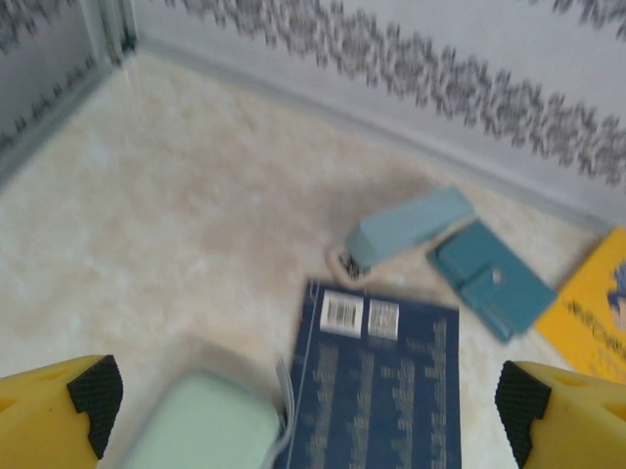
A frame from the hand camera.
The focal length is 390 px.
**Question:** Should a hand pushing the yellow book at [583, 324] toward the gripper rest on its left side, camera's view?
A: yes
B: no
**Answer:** B

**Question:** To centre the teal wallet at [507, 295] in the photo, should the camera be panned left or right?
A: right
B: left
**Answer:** A

